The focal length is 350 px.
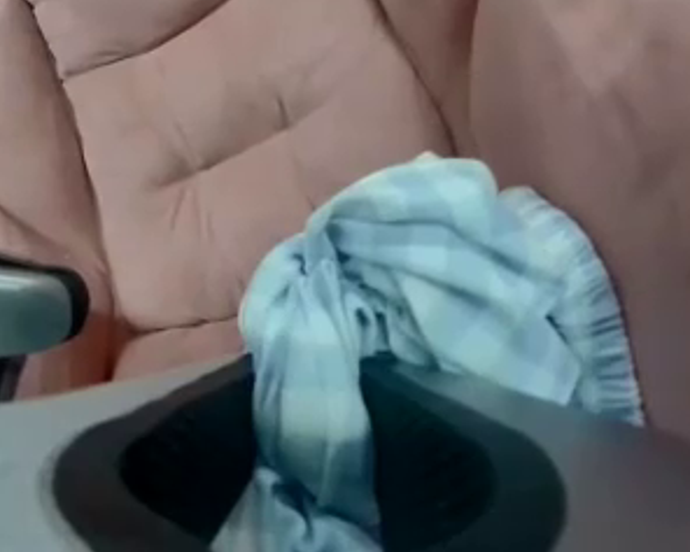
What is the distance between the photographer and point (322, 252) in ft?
0.342

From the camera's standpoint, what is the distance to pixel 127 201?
0.316 meters

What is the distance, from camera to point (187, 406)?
7.5cm

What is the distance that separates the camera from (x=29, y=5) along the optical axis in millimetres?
246

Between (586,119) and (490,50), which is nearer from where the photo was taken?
(586,119)

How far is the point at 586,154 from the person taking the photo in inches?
4.07

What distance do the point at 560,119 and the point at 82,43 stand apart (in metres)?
0.436

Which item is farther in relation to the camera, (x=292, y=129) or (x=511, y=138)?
(x=292, y=129)

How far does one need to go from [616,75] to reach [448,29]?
5.61 inches

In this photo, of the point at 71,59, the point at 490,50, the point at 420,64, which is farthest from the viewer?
the point at 71,59

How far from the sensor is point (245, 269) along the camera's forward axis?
31.8 cm

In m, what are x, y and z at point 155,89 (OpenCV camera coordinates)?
(-0.191, -0.179, 0.287)

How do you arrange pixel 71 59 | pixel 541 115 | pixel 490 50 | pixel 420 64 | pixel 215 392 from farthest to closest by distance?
pixel 71 59
pixel 420 64
pixel 490 50
pixel 541 115
pixel 215 392

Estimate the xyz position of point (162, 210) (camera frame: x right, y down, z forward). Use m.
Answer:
(-0.181, -0.059, 0.317)

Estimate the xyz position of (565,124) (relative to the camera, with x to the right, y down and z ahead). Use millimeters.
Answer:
(82, -51, 110)

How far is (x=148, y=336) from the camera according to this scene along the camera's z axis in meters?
0.334

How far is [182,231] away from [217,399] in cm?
27.4

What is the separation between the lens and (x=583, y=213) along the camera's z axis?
111 millimetres

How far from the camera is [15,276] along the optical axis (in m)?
0.092

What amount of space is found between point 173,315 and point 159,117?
19.9 cm

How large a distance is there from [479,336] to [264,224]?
244 millimetres

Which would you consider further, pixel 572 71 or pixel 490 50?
pixel 490 50
